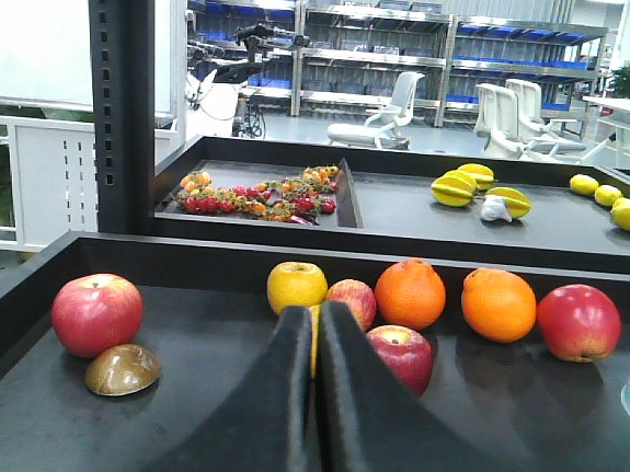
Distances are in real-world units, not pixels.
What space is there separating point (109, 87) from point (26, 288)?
11.17 inches

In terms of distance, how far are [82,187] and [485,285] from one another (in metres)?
1.162

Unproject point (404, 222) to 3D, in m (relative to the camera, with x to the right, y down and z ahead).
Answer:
(0.190, -0.028, 1.154)

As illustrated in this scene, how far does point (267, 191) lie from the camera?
47.74 inches

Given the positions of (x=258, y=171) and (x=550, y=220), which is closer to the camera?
(x=550, y=220)

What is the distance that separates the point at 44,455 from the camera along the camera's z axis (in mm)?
470

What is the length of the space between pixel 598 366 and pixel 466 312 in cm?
17.1

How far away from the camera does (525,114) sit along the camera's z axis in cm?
279.8

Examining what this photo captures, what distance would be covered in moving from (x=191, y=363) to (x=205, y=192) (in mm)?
600

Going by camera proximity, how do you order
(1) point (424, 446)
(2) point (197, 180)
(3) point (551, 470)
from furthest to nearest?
(2) point (197, 180) → (3) point (551, 470) → (1) point (424, 446)

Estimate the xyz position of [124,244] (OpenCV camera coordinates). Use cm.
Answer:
(-26.9, 1.2, 76.7)

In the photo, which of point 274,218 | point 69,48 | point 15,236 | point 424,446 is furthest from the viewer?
point 15,236

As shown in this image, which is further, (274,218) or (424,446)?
(274,218)

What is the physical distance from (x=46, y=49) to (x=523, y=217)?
1.197 metres

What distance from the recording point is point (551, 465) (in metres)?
0.514

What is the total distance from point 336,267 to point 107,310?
1.058 ft

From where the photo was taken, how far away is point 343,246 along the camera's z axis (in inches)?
34.61

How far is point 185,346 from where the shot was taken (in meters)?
0.647

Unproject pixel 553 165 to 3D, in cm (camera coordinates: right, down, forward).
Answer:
(67.0, -19.8, 152.7)

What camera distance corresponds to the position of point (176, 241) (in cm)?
77.3

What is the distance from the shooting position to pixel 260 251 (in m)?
0.775

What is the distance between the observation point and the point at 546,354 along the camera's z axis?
2.318ft

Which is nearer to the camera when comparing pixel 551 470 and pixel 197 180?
pixel 551 470
